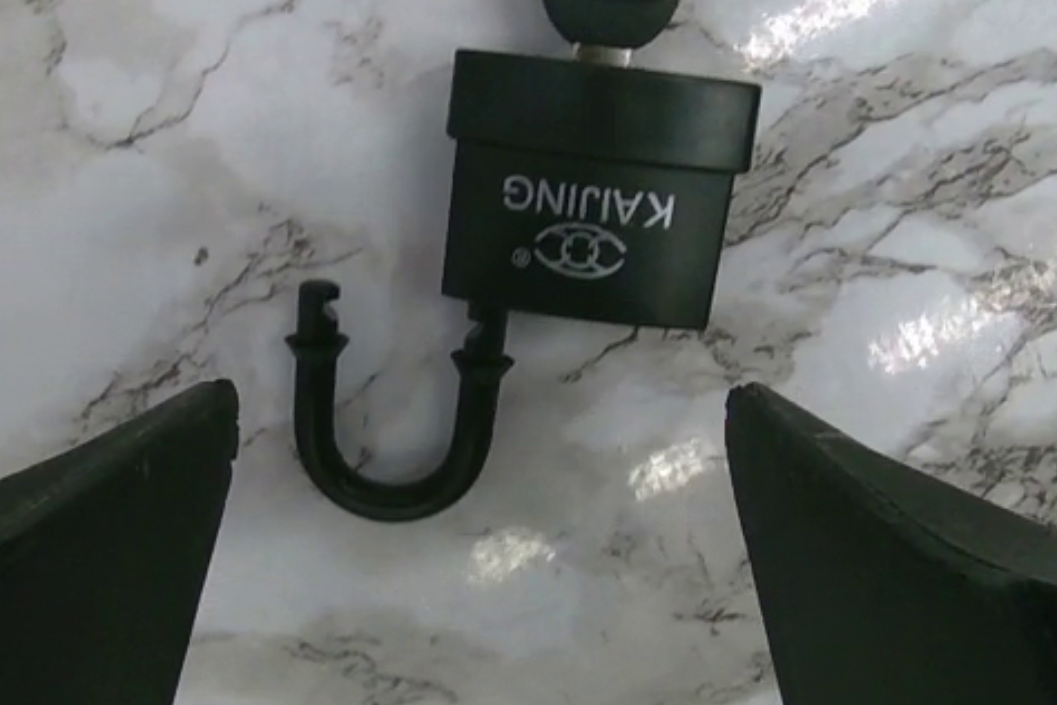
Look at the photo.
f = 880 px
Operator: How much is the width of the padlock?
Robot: ~2.0 inches
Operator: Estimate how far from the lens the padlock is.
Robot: ~6.3 inches
